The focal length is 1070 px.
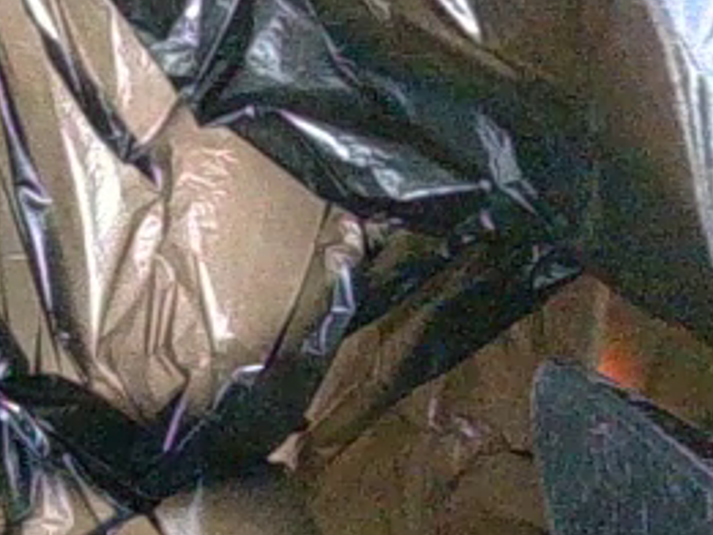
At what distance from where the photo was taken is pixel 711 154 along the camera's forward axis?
95 millimetres

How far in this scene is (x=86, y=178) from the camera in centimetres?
17.6

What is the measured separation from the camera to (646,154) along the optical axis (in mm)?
100

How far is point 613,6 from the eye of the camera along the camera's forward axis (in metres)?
0.097

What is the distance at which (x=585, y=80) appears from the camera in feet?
0.333

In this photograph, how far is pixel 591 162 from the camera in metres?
0.107

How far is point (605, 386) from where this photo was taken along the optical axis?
0.428 feet
